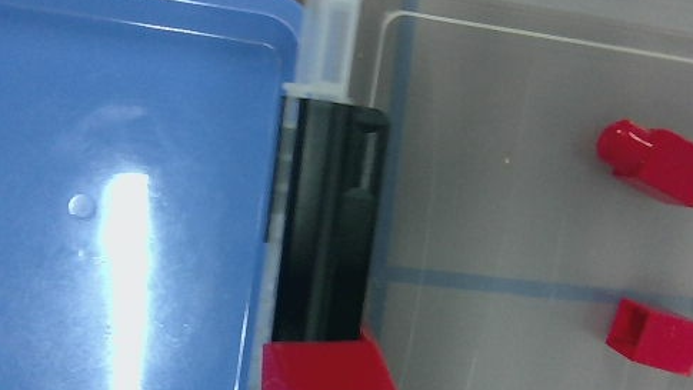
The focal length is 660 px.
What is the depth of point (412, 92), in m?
0.390
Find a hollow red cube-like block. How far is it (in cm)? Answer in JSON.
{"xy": [652, 337], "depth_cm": 37.4}
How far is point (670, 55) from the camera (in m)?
0.385
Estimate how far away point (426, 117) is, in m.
0.392
